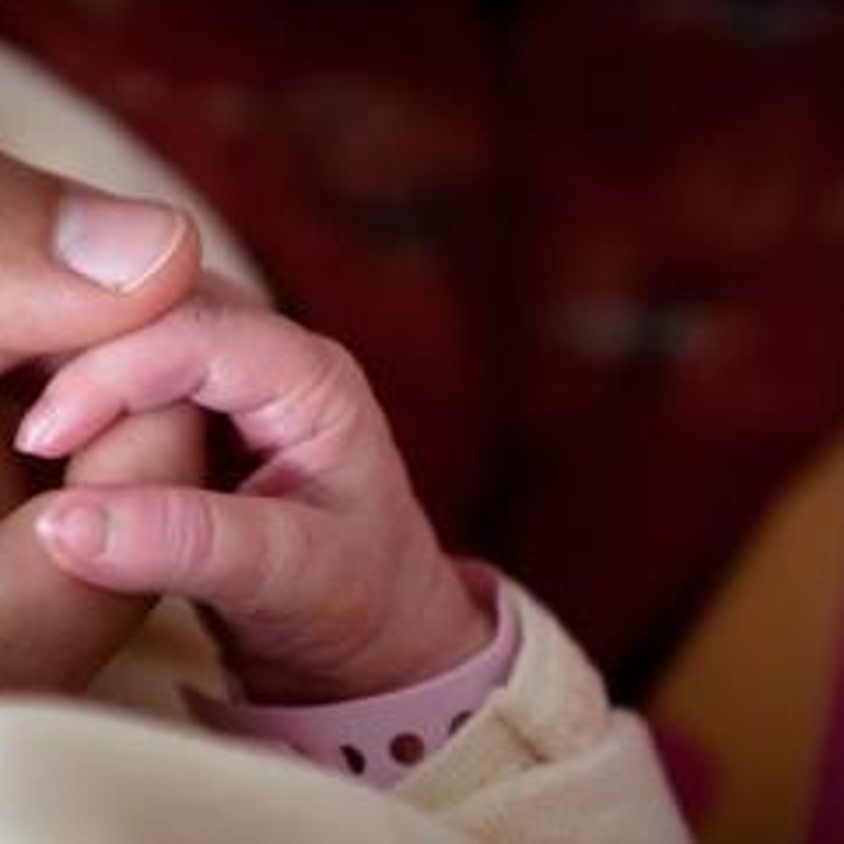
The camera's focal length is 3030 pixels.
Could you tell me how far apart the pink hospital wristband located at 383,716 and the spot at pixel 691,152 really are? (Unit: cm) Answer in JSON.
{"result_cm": 13}

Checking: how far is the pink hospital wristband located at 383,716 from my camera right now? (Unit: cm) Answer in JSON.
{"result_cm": 30}

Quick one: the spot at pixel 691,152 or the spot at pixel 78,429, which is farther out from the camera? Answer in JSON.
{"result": "spot at pixel 691,152"}

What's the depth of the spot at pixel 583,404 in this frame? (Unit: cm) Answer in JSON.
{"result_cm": 40}

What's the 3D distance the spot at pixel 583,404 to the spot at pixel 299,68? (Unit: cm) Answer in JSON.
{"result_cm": 6}

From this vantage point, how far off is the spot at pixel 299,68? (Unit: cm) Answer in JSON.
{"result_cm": 39}

